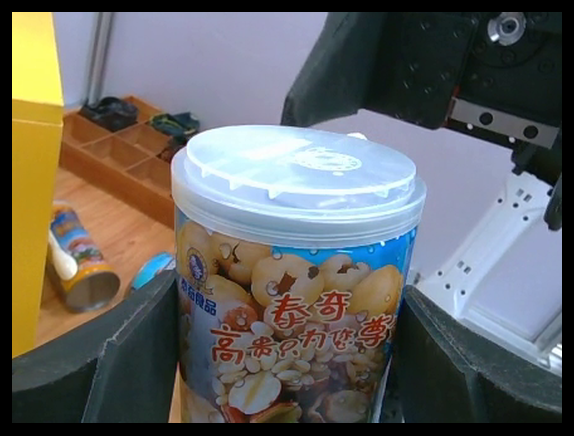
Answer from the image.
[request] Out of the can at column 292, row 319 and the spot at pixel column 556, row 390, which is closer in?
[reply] spot at pixel column 556, row 390
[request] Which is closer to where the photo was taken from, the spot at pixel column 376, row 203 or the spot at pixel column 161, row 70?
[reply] spot at pixel column 376, row 203
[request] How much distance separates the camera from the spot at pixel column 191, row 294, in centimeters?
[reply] 11.4
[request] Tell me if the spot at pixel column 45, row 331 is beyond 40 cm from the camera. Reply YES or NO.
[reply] YES
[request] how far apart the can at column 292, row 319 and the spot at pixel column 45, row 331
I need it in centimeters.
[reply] 53.2
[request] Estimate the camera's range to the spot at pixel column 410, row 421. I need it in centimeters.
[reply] 10.3
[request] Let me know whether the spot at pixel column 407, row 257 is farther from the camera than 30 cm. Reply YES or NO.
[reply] NO
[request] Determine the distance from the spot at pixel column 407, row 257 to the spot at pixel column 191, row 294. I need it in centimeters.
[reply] 5.2
